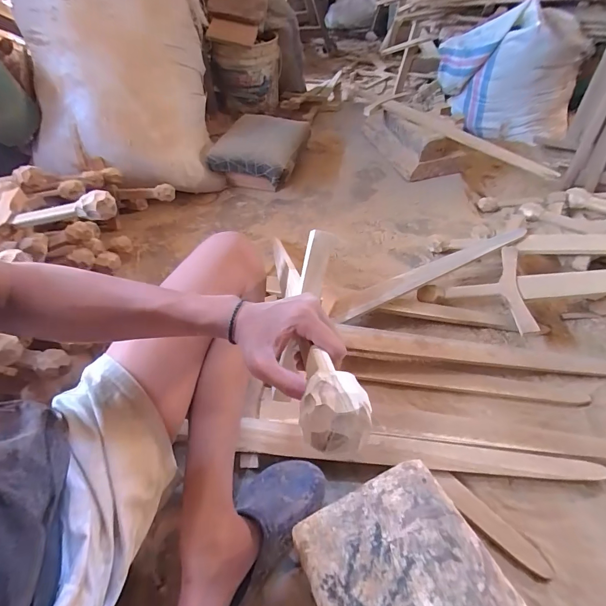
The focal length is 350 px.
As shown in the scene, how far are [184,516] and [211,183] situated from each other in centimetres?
110.7

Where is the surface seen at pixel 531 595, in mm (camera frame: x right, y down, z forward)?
(341, 435, 557)

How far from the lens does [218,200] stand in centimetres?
129.8

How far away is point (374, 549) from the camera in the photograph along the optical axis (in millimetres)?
470

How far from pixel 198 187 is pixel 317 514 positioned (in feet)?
3.729

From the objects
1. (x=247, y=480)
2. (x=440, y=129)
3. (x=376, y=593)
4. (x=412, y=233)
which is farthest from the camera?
(x=440, y=129)

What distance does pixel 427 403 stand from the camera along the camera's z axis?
0.768 meters

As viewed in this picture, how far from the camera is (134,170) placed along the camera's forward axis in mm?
1198

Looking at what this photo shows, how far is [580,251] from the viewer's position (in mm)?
871

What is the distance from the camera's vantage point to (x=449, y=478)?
64.5 cm

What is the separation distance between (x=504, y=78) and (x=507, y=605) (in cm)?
167.1

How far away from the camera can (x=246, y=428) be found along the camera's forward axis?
2.252ft

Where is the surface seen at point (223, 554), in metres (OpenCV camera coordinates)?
(-0.106, 0.335, 0.493)

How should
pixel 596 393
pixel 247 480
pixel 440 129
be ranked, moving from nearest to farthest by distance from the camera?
1. pixel 247 480
2. pixel 596 393
3. pixel 440 129

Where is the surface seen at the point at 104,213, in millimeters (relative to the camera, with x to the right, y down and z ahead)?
(-369, -168, 647)

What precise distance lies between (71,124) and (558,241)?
1.492 meters

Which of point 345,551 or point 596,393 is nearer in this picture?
point 345,551

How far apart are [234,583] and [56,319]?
0.417m

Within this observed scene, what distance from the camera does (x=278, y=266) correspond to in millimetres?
746

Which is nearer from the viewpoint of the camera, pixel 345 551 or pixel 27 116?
pixel 345 551

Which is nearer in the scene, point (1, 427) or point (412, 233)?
point (1, 427)

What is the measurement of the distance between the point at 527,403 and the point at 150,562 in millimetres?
757

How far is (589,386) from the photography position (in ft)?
2.501
